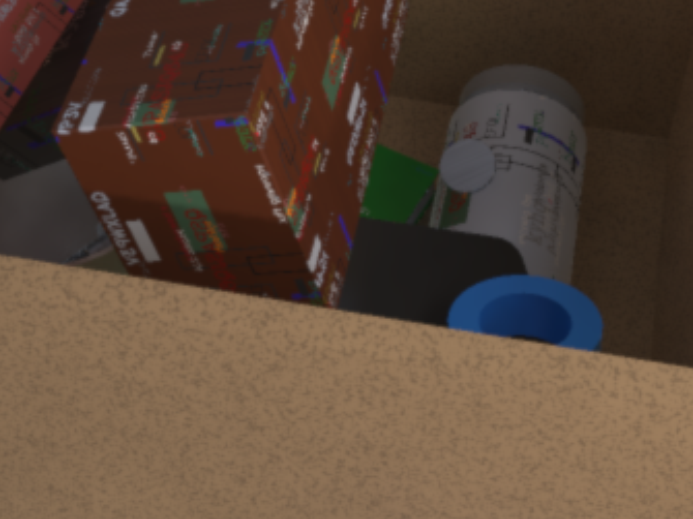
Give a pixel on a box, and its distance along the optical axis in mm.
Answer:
(243, 67), 448 mm

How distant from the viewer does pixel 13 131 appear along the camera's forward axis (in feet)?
2.11

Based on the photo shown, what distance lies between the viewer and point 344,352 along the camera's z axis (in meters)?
0.42

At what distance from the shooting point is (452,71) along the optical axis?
0.75 meters

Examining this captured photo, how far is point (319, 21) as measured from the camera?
496mm

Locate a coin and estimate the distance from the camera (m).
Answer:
(468, 166), 0.646 m

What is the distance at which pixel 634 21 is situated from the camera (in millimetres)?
699

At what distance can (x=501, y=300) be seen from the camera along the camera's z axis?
21.85 inches
